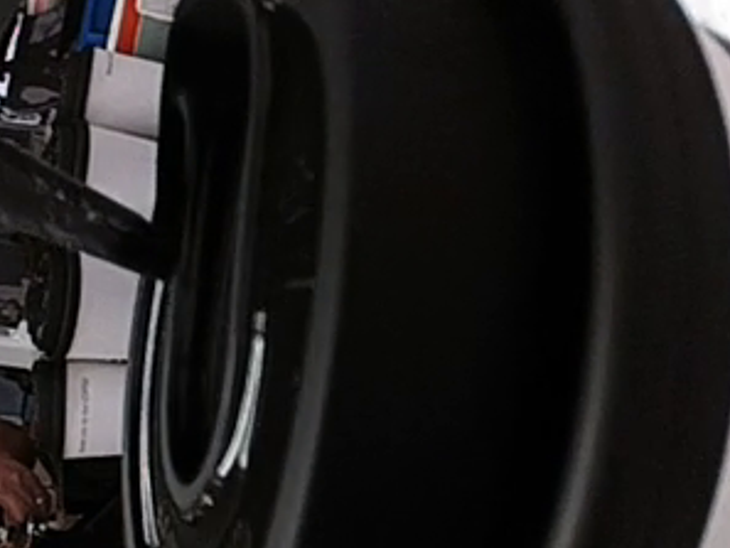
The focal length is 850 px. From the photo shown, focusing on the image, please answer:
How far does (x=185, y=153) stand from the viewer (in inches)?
3.56

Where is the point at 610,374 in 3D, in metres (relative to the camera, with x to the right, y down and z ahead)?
(0.015, 0.006, 0.050)

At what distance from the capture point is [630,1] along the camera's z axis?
0.05m

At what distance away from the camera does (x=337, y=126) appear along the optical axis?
0.05 meters

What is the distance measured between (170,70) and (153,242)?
0.02 metres

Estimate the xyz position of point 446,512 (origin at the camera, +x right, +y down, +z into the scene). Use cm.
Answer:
(0.5, 1.5, 5.3)

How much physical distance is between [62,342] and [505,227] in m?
0.58

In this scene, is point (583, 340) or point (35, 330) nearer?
point (583, 340)

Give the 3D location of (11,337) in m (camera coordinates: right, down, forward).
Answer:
(-0.430, 0.074, 0.967)

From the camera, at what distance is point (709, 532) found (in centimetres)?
5.3

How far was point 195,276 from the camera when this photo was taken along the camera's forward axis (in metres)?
0.09

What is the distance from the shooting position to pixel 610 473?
0.05 m

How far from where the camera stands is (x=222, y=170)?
8.4 centimetres

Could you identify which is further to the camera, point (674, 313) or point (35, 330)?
point (35, 330)

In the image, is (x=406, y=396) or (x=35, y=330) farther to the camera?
(x=35, y=330)

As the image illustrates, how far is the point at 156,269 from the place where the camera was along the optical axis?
9.1 centimetres

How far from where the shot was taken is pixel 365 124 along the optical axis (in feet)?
0.17

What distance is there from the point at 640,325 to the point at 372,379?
17mm

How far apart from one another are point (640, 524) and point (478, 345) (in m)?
0.02
